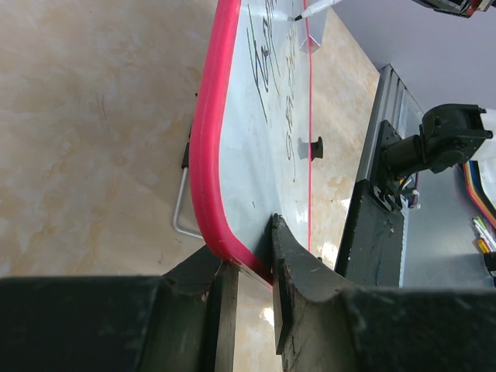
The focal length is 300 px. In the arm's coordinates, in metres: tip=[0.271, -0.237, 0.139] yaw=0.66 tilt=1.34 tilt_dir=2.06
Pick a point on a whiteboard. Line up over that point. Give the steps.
Whiteboard: pixel (256, 155)
Where the gripper would land: (253, 225)
Gap right in the image ~ -0.024 m
Gap up in the image ~ 0.015 m
Image right, in the arm's axes = (cos(yaw), sin(yaw)) = (cos(0.66), sin(0.66)) = (0.790, 0.613)
Image up, in the arm's axes = (-sin(yaw), cos(yaw)) = (-0.613, 0.790)
Move = gap right * image right + gap up * image up = -0.024 * (0.790, 0.613) + 0.015 * (-0.613, 0.790) = (-0.028, -0.003) m
Goal = tip + move = (0.271, -0.237) + (-0.028, -0.003) = (0.243, -0.240) m
Distance to move = sqrt((-0.028)**2 + (-0.003)**2) = 0.028 m
Already lined up (within 0.02 m)? 0.028 >= 0.02, so no
